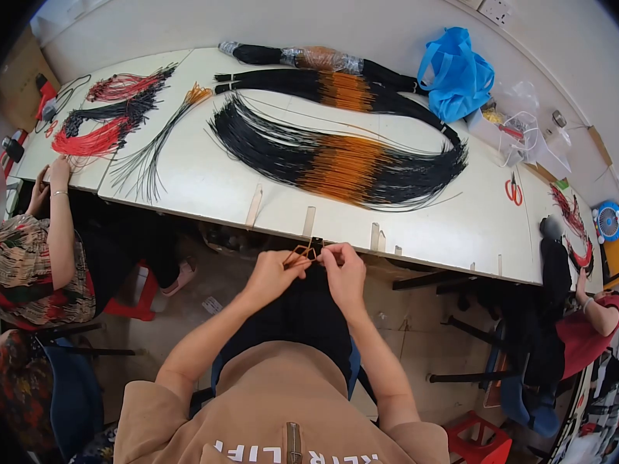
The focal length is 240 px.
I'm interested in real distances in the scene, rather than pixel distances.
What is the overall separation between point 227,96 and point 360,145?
35.5 cm

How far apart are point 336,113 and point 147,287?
107.4 centimetres

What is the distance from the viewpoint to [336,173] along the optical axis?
0.449 metres

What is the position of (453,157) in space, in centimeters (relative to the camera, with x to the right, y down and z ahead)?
(37.0, -19.9, 51.5)

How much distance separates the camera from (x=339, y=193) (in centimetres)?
44.4

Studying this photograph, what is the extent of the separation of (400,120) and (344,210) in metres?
0.317

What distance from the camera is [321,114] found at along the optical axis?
51.3cm

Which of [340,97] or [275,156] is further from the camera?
[340,97]

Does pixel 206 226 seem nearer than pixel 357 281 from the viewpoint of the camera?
No

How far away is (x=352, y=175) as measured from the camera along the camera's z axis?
0.454 metres

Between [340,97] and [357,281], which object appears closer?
[357,281]

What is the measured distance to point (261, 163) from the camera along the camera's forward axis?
449 millimetres

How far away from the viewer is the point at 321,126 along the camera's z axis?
50.2cm

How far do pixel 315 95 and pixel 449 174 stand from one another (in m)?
0.382

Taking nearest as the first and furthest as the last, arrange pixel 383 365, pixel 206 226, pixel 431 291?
1. pixel 383 365
2. pixel 206 226
3. pixel 431 291

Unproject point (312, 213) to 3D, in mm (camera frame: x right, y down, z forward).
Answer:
(6, -34, 433)

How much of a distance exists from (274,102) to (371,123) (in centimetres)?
24.0

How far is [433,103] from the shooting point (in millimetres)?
542

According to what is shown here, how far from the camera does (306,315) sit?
1.798 feet

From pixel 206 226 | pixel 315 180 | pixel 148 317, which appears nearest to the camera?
pixel 315 180

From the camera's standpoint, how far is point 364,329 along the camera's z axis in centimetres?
34.7

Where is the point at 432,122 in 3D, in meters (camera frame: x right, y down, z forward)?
(0.338, -0.312, 0.547)

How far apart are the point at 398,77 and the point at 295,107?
0.341m
